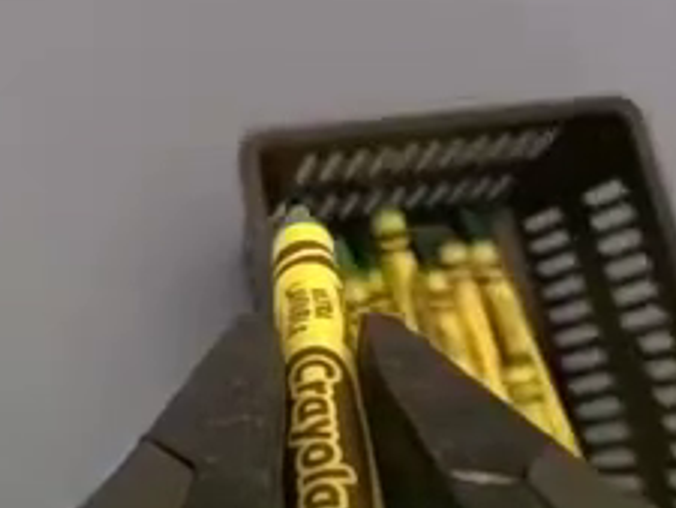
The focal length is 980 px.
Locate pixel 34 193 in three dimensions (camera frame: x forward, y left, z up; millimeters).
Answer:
(256, 82, 16)

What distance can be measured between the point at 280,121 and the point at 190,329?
0.221 feet

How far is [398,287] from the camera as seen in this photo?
254 millimetres

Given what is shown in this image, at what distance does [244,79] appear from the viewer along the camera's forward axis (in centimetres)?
28.5

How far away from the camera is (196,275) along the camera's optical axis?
266 millimetres

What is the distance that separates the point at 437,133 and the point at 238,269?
0.067 m

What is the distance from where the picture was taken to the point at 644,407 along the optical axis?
25.7 centimetres

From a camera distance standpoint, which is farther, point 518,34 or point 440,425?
point 518,34

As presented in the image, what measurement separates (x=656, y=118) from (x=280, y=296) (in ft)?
0.830

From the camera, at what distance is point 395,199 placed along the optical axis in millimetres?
263

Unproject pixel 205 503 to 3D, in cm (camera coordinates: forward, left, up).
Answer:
(6.5, 0.9, -1.6)

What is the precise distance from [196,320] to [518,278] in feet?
0.295

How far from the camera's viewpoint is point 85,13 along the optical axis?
0.897 ft

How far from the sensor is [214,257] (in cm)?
26.9

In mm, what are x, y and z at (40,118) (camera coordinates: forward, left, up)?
(262, 82, 37)

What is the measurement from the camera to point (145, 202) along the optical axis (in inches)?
10.46

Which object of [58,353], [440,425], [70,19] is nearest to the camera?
[440,425]

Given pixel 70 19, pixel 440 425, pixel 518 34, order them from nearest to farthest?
pixel 440 425 < pixel 70 19 < pixel 518 34

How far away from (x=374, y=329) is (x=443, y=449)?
26 millimetres

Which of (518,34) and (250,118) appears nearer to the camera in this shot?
(250,118)

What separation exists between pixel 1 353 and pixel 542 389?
138mm

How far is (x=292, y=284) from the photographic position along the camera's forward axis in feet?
0.357
